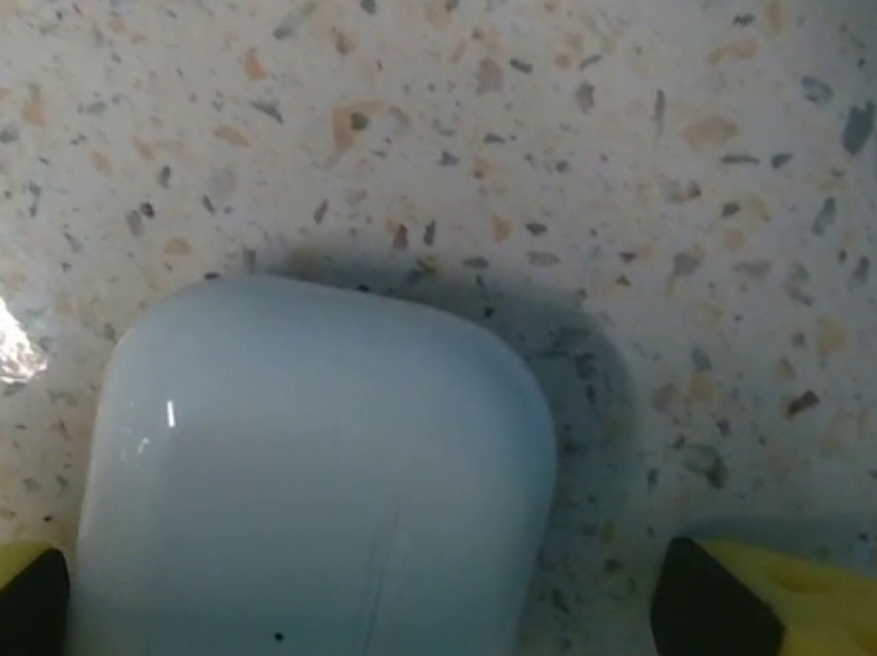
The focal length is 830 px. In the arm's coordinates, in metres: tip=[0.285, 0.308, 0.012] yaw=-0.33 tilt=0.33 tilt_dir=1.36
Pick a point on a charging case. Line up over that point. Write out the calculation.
Charging case: pixel (310, 544)
Going straight down, the gripper lands at: (364, 582)
Error right in the picture ~ -0.004 m
Error up in the picture ~ 0.012 m
Picture right, in the arm's axes = (cos(yaw), sin(yaw)) = (cos(-0.33), sin(-0.33)) = (0.946, -0.324)
Picture up, in the arm's axes = (-sin(yaw), cos(yaw)) = (0.324, 0.946)
Move = error right * picture right + error up * picture up = -0.004 * (0.946, -0.324) + 0.012 * (0.324, 0.946) = (0.000, 0.013) m
New position = tip + move = (0.285, 0.308) + (0.000, 0.013) = (0.285, 0.321) m
Length of the move = sqrt(0.000**2 + 0.013**2) = 0.013 m
Lined up already (within 0.02 m)? 0.013 < 0.02, so yes
